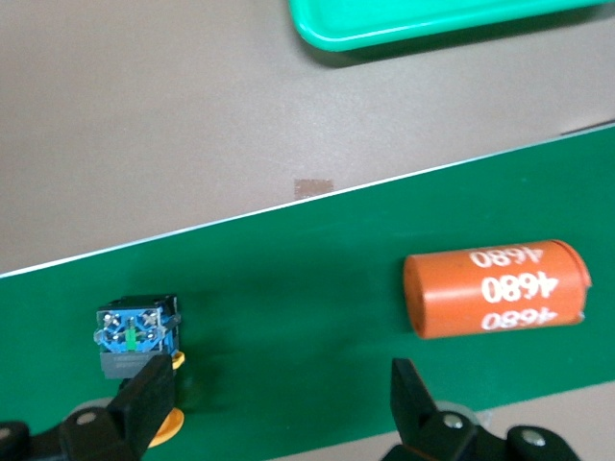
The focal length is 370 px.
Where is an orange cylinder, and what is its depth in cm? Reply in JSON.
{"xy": [526, 285], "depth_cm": 18.2}
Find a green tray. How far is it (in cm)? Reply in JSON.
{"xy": [332, 24], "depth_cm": 26.6}
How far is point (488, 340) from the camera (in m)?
0.218
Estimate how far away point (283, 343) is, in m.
0.219
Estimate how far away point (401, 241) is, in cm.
21.2
